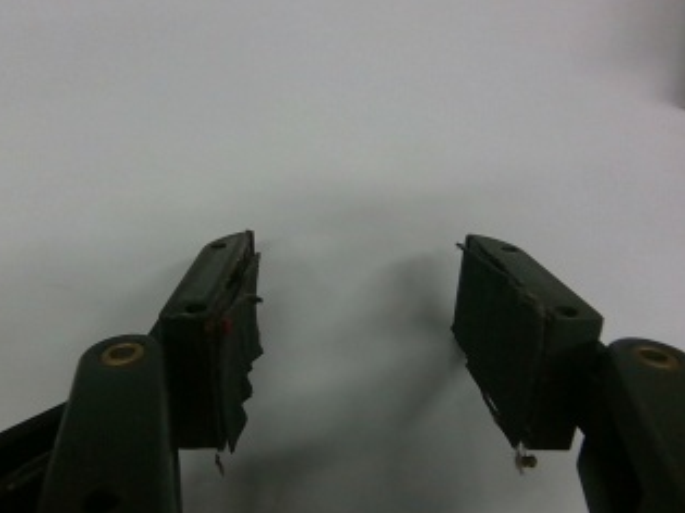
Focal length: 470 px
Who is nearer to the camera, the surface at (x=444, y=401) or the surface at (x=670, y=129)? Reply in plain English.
I'd say the surface at (x=444, y=401).
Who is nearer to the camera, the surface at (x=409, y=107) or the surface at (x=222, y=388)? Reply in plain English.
I'd say the surface at (x=222, y=388).
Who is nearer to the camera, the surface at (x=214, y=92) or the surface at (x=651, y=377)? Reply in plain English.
I'd say the surface at (x=651, y=377).
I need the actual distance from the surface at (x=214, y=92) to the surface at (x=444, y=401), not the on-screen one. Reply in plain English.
Just about 129 millimeters.
